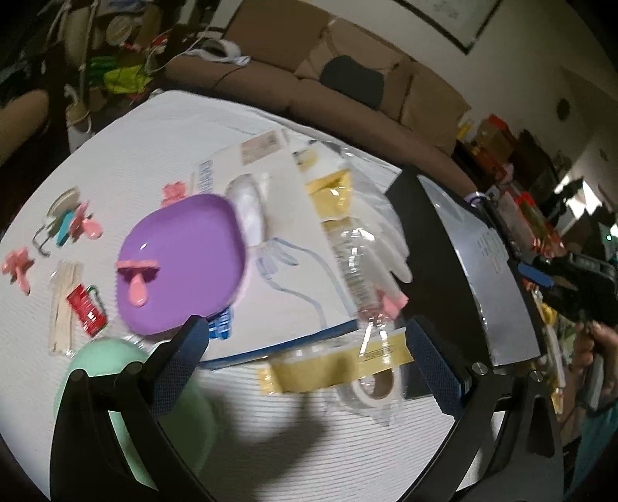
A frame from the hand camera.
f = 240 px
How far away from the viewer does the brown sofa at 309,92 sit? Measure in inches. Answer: It's roughly 36.3 in from the lens.
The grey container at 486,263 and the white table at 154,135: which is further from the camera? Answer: My answer is the grey container.
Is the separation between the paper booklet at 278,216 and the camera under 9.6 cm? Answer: Nope.
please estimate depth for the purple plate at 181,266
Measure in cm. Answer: The purple plate at 181,266 sits about 19.4 cm away.
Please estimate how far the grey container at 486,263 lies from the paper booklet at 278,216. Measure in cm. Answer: Close to 48.1 cm.
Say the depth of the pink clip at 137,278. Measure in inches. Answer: Around 6.8 in.
